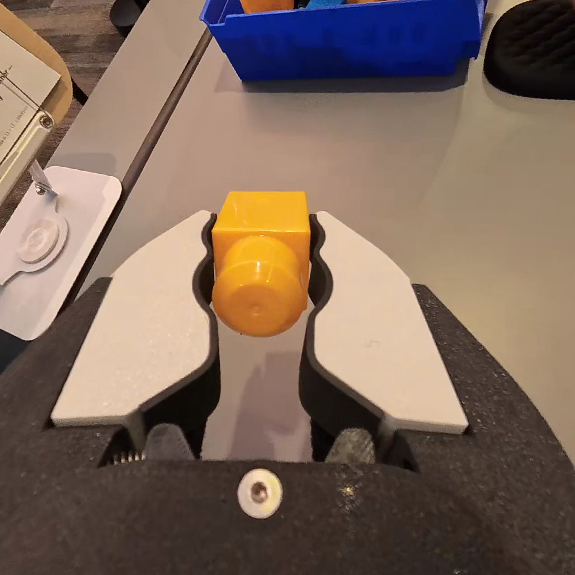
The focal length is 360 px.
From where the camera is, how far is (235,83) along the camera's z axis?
466 millimetres

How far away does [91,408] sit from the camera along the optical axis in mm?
65

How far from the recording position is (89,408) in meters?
0.065

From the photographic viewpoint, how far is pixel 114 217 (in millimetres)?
450

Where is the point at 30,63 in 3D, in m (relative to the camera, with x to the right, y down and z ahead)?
(-0.250, -0.218, 0.311)

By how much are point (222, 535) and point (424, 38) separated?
42.3 cm

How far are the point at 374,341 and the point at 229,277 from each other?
0.042 metres

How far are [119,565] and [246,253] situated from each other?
72 millimetres

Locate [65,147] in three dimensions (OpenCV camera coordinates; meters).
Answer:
(-0.341, -0.216, 0.510)

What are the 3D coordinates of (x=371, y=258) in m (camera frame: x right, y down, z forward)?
(0.023, -0.009, 0.105)

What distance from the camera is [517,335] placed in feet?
1.019

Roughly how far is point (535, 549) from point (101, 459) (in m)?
0.062

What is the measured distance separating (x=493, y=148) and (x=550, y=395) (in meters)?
0.224

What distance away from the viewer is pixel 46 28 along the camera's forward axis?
6.449ft

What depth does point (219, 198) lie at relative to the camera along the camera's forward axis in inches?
16.36

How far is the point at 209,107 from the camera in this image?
1.520 ft

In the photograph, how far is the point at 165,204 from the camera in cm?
43.1

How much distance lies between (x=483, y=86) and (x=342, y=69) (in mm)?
153
